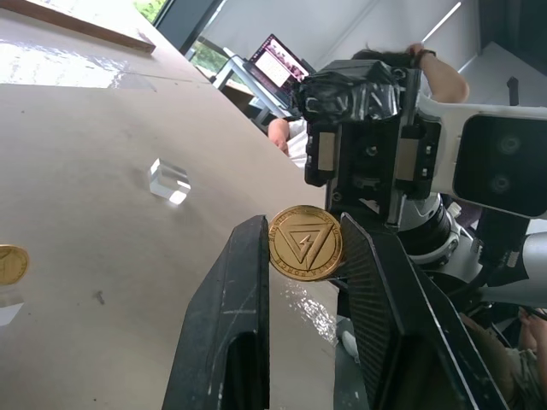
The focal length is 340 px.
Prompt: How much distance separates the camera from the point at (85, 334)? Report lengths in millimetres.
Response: About 156 millimetres from the camera.

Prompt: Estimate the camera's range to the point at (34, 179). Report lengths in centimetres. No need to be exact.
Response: 20 centimetres, roughly.

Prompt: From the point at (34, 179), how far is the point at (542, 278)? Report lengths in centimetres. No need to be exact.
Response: roughly 36 centimetres

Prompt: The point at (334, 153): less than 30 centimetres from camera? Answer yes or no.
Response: yes

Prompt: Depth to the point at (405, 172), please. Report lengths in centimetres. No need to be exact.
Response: Somewhere near 15 centimetres.

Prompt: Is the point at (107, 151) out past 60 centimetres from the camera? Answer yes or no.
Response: no

